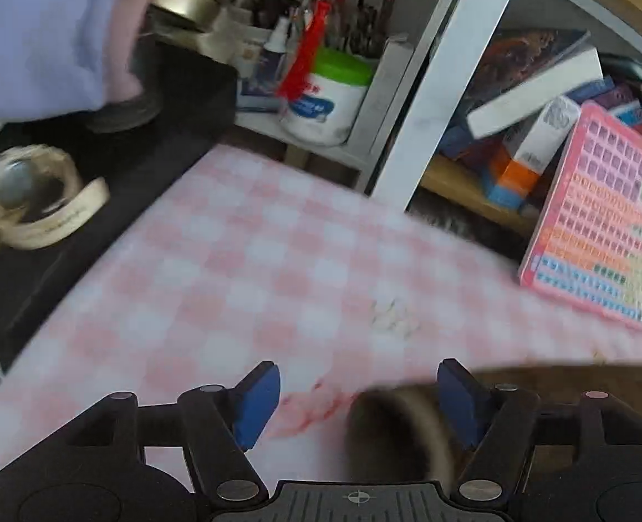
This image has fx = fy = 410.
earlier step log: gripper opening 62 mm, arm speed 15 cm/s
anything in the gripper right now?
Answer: Nothing clearly held, the jaws are open
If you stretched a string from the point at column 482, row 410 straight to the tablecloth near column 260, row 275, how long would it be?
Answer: 22.2 cm
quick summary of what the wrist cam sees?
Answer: An open black gripper with blue pads over a pink and white checked surface, with a blurry brown object near the right jaw and shelves of containers and boxes behind.
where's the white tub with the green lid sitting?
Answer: It's on the shelf behind the checked surface.
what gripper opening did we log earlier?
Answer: 62 mm
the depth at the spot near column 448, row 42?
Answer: 32.3 cm
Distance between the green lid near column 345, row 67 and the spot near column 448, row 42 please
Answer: 10.5 cm
